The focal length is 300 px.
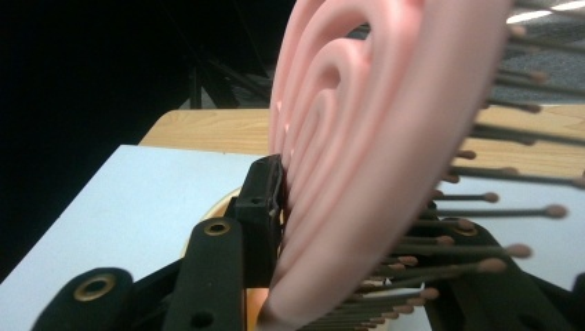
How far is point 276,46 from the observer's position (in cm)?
140.5

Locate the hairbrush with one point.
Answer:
(373, 138)

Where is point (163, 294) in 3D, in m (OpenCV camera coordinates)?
(-0.027, 0.027, 0.063)

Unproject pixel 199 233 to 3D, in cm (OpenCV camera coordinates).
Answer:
(-2.2, 1.6, 7.0)

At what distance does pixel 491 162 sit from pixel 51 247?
47.5 cm

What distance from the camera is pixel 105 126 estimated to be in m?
1.035

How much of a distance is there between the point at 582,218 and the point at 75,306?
0.263m

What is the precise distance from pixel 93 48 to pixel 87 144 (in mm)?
314

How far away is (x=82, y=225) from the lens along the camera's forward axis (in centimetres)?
35.7

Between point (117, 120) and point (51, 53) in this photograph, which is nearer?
point (51, 53)

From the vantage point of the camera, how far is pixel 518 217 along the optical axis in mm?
203

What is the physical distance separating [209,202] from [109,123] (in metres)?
0.940

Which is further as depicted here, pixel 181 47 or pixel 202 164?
pixel 181 47

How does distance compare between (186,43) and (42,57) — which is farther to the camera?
(186,43)

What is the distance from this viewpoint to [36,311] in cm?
29.6

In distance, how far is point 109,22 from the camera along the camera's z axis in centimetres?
101.2

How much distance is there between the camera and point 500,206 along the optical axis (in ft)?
0.697

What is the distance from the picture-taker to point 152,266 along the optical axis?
28.2cm
